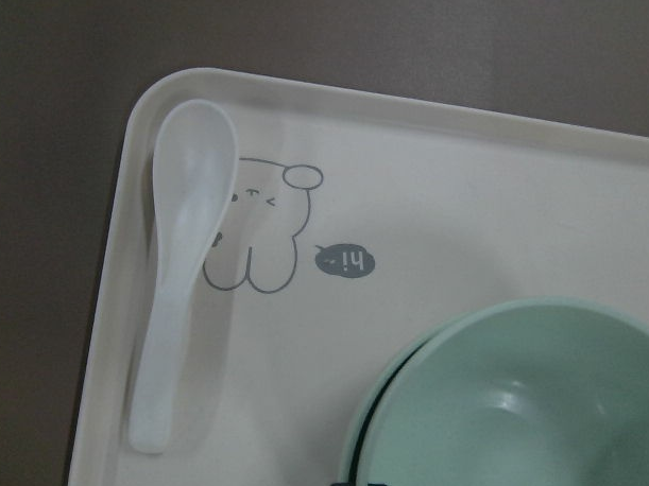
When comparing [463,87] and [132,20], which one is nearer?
[132,20]

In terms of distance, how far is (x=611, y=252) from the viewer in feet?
0.836

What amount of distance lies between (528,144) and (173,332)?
197mm

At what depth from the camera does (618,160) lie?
0.866 feet

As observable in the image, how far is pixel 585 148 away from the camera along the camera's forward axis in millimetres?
261

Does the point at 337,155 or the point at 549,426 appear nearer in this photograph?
the point at 549,426

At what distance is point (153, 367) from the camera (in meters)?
0.197

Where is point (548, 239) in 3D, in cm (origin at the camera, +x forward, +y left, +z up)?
(25.1, -11.4, 0.2)

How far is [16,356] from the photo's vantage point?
0.207 meters

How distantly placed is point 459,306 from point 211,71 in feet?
0.526

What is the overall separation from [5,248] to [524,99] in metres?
0.261

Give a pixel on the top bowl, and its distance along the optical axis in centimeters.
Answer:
(514, 414), 20.6 centimeters

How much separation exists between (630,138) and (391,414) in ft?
0.640

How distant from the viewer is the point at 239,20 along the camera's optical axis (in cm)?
24.6

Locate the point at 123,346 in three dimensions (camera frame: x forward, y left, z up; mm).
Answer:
(211, 86, -44)

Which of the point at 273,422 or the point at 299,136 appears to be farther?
the point at 299,136

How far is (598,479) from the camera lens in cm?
20.0

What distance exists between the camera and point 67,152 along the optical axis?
0.732 ft
